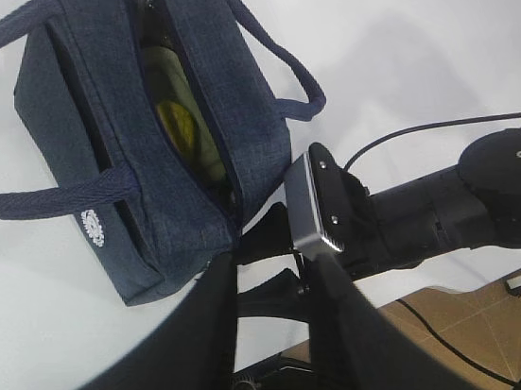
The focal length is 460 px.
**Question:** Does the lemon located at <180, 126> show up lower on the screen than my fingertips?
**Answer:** no

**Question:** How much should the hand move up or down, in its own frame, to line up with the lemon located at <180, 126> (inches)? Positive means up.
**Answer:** -1.0

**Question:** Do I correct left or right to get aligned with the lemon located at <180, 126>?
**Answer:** left

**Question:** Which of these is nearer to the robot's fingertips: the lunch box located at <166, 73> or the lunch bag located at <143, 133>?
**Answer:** lunch bag

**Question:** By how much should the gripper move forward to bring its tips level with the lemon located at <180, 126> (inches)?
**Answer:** 9.8

